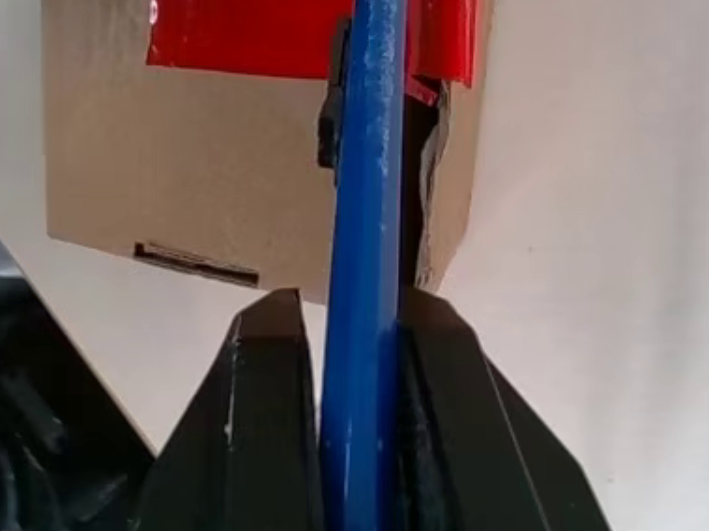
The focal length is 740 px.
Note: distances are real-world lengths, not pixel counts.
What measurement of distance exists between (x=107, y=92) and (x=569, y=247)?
12.0 centimetres

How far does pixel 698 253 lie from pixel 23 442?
26.6cm

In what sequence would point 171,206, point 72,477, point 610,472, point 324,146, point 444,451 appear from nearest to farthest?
point 444,451, point 324,146, point 171,206, point 610,472, point 72,477

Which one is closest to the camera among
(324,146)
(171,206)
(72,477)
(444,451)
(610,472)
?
(444,451)

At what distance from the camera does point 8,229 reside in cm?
26.7

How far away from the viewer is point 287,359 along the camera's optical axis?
0.241 feet

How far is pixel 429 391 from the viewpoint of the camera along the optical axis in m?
0.070

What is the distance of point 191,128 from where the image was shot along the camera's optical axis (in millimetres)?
144

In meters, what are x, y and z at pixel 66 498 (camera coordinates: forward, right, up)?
(0.308, -0.123, -0.099)

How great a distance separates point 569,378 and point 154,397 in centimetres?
13.6

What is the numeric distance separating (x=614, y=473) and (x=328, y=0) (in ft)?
0.489

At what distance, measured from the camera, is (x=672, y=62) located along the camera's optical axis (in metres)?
0.176

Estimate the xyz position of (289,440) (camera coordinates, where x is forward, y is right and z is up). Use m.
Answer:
(0.064, -0.006, -0.015)

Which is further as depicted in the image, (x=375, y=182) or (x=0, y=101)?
(x=0, y=101)

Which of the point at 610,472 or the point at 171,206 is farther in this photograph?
the point at 610,472

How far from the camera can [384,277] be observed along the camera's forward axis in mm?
78

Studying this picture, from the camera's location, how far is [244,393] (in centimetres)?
6.9

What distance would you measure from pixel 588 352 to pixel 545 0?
9.1cm

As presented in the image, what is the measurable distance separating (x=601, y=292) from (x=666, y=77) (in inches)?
2.17

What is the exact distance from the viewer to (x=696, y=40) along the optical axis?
0.173 m

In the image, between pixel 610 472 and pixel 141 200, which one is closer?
pixel 141 200

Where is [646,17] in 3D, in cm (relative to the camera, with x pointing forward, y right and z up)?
(17.6, 6.8, 5.8)

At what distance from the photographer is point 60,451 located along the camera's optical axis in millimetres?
314
